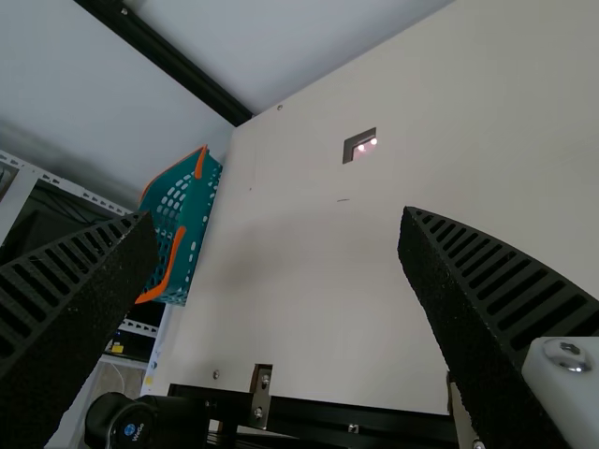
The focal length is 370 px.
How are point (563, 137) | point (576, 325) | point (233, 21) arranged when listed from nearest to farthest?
point (576, 325), point (563, 137), point (233, 21)

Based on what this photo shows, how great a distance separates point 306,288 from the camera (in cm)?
53.9

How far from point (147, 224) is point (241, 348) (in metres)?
0.502

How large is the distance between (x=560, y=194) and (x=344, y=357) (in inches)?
11.58

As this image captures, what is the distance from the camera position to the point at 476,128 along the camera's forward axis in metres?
0.458

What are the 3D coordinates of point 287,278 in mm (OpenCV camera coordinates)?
(-19, 85, 575)

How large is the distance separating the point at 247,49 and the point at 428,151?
0.489 meters

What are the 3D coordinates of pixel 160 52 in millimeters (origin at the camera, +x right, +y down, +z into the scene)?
(-297, -364, 775)

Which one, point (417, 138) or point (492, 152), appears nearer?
point (492, 152)

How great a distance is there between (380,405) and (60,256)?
1.267 ft

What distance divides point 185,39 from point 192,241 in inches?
17.06

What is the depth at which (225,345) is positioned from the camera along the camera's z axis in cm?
60.7

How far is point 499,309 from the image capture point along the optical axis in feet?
0.259

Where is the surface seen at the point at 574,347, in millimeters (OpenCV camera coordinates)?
(46, 21, 61)

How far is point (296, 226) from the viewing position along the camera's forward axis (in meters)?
0.613

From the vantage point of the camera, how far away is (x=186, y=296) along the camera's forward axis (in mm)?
781

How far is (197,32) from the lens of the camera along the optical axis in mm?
761

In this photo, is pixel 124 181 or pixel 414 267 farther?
pixel 124 181

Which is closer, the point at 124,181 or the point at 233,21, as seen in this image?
the point at 233,21

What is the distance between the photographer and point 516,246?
14.54 inches

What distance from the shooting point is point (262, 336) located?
0.558m

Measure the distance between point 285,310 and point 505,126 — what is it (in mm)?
379

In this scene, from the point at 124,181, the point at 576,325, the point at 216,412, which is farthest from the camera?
the point at 124,181
